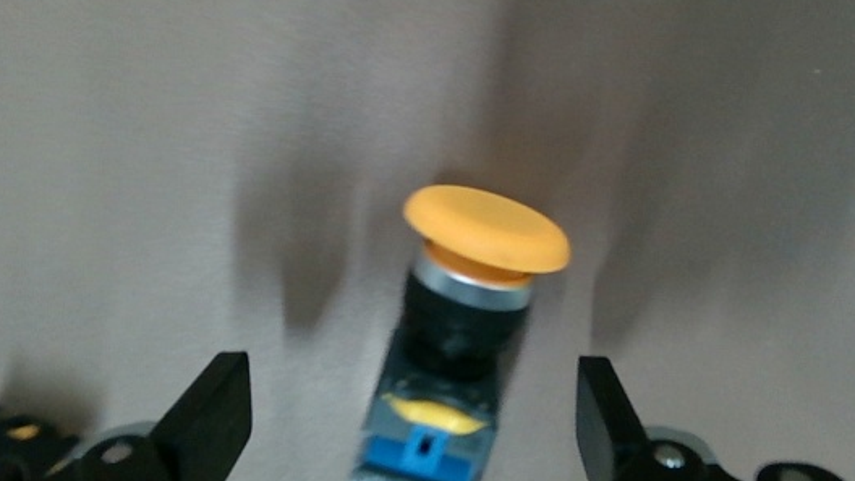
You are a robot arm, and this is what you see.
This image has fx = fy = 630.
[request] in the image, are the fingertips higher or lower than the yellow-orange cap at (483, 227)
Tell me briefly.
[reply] The fingertips are lower in the image.
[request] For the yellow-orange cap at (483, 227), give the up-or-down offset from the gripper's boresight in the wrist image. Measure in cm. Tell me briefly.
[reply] Just 4.6 cm up.
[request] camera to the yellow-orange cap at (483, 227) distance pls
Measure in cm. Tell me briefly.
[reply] 13.6 cm.
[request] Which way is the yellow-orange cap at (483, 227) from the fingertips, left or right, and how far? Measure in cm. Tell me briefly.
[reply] 1.5 cm to the right, more or less.
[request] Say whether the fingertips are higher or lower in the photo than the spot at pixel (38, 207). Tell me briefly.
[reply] In the photo, the fingertips appear lower than the spot at pixel (38, 207).
